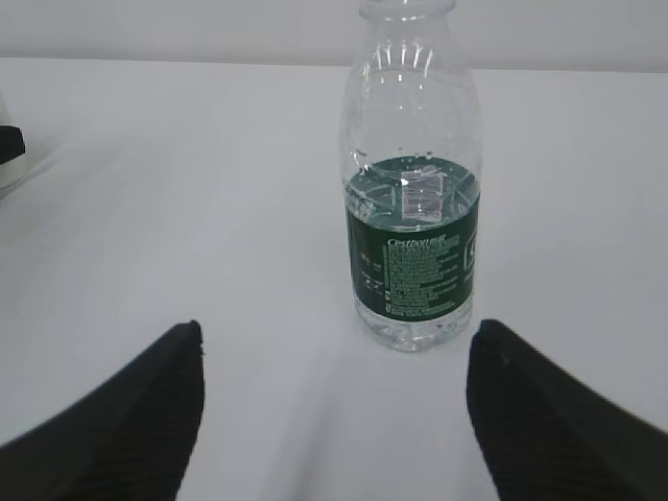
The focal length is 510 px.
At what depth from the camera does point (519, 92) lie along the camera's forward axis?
17.97 inches

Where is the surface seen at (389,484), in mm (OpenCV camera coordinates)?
(21, 100, 204)

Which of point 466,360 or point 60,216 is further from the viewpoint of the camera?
point 60,216

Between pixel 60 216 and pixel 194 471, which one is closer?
pixel 194 471

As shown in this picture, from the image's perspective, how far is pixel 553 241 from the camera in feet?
1.00

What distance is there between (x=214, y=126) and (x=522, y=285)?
0.30 m

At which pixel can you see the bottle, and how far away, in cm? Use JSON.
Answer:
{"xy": [413, 224], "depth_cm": 20.3}

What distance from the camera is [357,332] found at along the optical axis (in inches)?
10.43

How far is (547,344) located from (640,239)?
10.4cm

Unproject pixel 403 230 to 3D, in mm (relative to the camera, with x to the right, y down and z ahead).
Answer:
(27, -1, 204)

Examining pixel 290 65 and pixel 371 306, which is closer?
pixel 371 306

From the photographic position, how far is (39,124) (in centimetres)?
48.9

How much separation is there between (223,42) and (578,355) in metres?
0.50

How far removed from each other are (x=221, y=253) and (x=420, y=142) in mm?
175

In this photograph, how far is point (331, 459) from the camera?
0.702 ft

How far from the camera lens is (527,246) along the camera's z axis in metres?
0.30

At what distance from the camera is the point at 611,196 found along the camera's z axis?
0.33 m

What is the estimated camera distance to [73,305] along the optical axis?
0.984 ft
